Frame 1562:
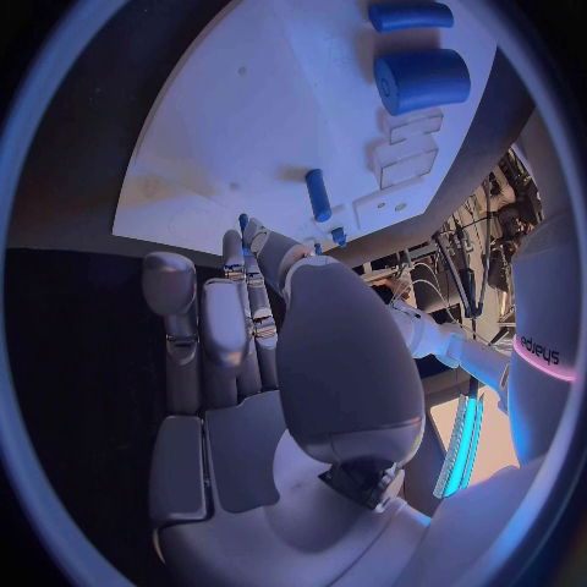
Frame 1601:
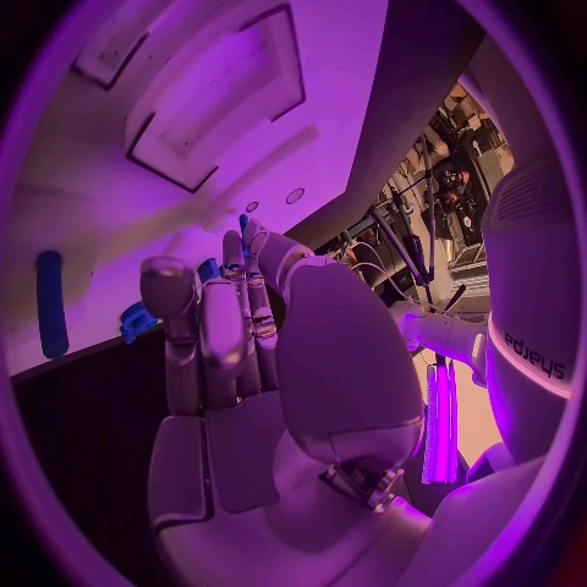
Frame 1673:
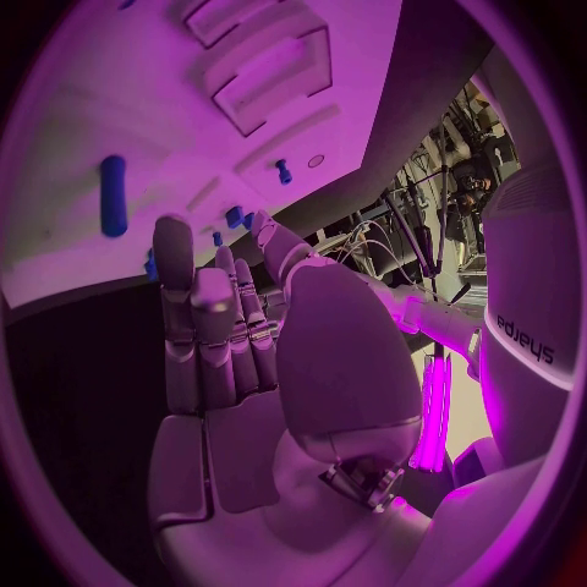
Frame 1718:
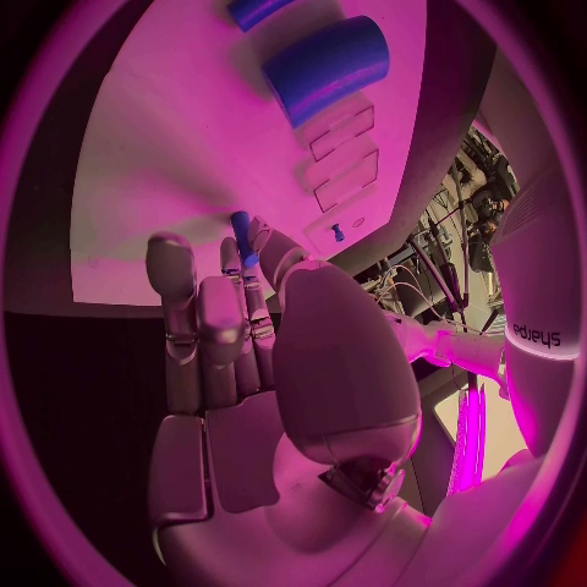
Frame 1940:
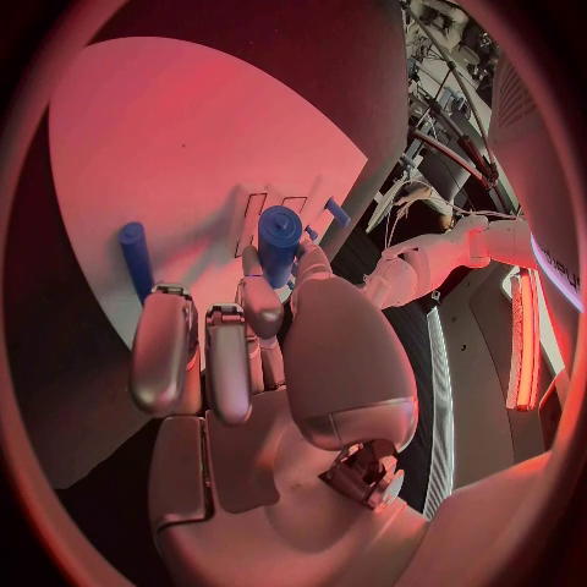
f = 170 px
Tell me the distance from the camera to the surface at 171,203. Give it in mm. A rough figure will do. 77 millimetres
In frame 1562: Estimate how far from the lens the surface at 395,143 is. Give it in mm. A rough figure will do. 107 millimetres
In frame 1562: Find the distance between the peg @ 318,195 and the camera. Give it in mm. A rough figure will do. 130 millimetres
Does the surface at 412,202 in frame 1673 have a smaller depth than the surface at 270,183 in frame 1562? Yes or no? no
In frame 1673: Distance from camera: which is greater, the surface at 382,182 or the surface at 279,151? the surface at 382,182
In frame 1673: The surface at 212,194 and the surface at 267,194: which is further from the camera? the surface at 267,194
